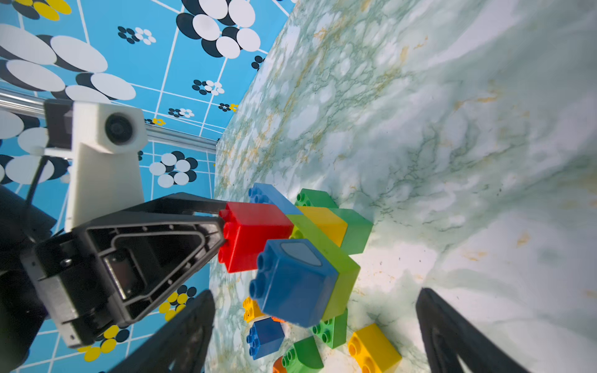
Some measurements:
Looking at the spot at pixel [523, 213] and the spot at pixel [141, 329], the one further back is the spot at pixel [141, 329].
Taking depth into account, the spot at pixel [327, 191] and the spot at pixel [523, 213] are 17.5 centimeters apart.
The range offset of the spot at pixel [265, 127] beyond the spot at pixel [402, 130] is 23.8 centimeters.
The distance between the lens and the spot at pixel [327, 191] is 26.5 centimeters.
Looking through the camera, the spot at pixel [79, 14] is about 43.5 centimeters away.
